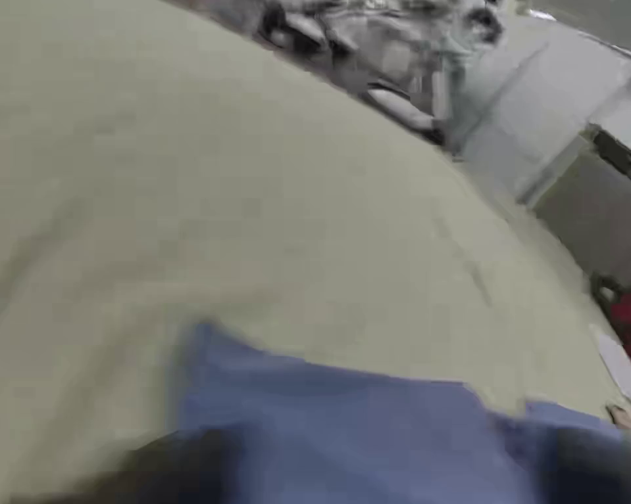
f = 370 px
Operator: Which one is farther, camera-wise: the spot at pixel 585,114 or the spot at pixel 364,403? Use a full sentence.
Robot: From the camera's viewpoint, the farther of the spot at pixel 585,114 and the spot at pixel 364,403 is the spot at pixel 585,114.
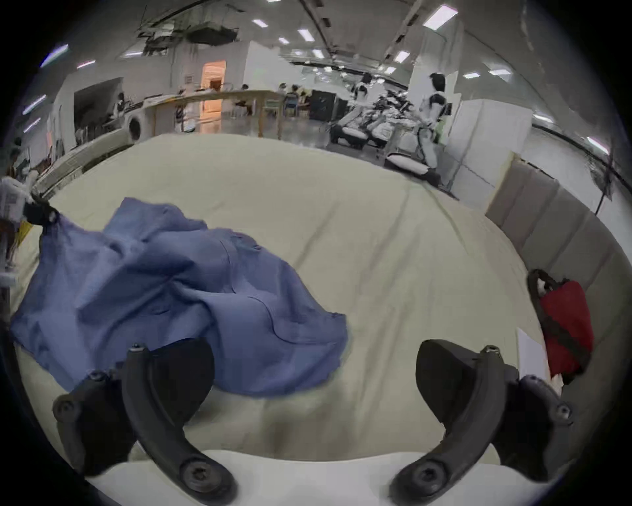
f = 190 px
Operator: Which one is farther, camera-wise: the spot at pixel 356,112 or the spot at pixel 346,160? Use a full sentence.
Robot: From the camera's viewpoint, the farther of the spot at pixel 356,112 and the spot at pixel 346,160 is the spot at pixel 356,112.
